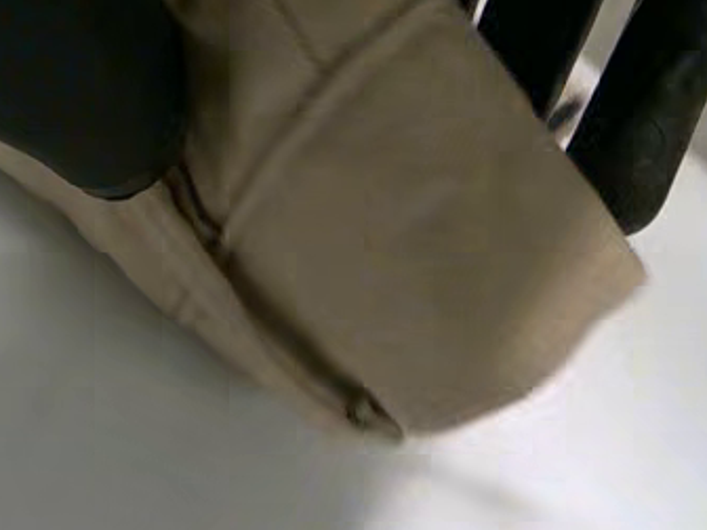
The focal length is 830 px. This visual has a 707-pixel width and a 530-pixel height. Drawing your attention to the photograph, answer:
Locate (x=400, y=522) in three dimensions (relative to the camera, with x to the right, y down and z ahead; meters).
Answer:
(0.010, 0.052, 0.171)

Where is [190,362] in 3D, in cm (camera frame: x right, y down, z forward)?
(-3.3, 2.0, 16.9)

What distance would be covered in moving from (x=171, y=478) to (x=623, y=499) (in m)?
0.130

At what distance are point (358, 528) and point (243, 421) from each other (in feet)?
0.100

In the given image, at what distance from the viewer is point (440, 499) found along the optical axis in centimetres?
18.3

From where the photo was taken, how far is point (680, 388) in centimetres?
28.8

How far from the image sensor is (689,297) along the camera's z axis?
0.357 m

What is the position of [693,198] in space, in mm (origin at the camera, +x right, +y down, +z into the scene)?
(205, -40, 496)

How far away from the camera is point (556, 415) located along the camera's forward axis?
23.2 centimetres

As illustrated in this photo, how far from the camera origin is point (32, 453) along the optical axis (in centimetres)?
13.6

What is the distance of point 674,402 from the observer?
277mm

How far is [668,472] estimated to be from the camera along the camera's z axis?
245 mm

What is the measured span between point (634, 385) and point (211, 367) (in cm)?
15.6

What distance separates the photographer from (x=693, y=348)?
321 millimetres

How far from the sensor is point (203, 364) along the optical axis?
0.559ft

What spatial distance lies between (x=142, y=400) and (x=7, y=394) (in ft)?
0.080

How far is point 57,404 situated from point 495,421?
0.112m
